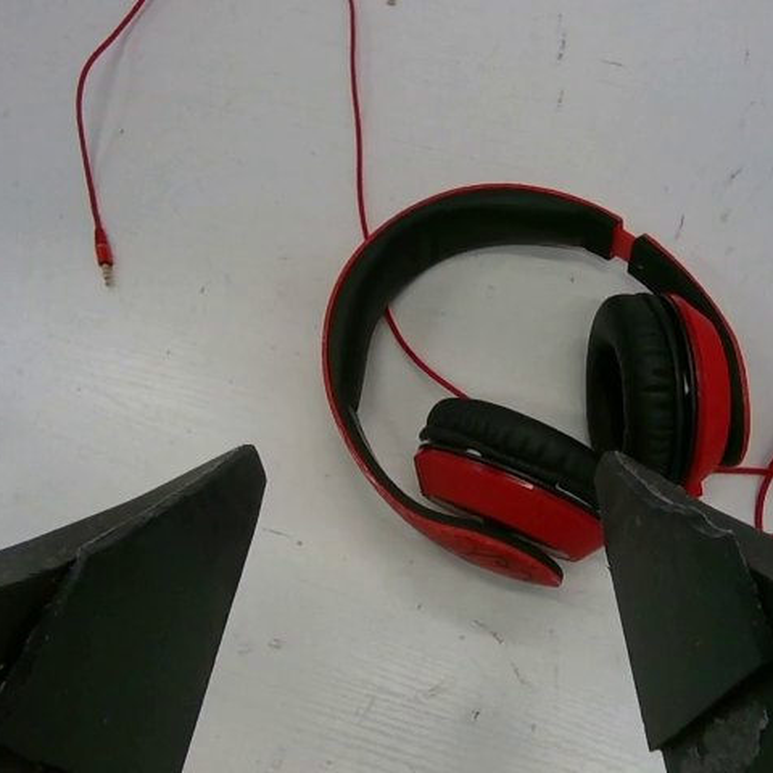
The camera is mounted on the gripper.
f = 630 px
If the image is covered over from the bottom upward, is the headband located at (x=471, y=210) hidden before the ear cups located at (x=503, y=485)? no
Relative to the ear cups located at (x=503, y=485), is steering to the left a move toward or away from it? away from
